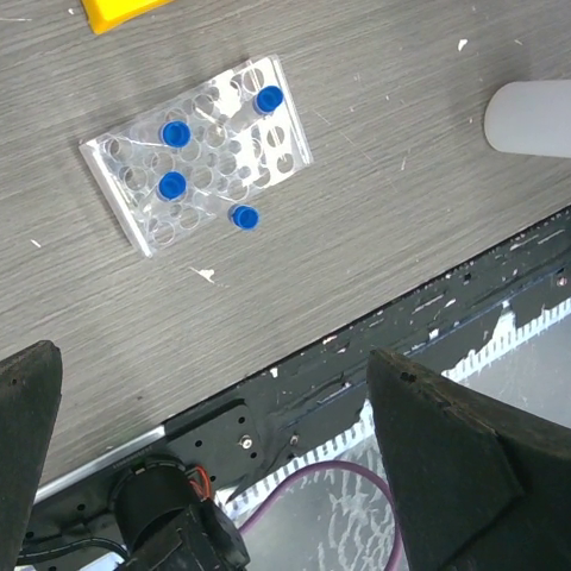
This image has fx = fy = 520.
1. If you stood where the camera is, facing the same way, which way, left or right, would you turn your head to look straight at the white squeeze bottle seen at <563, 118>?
right
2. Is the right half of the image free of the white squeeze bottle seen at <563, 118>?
no
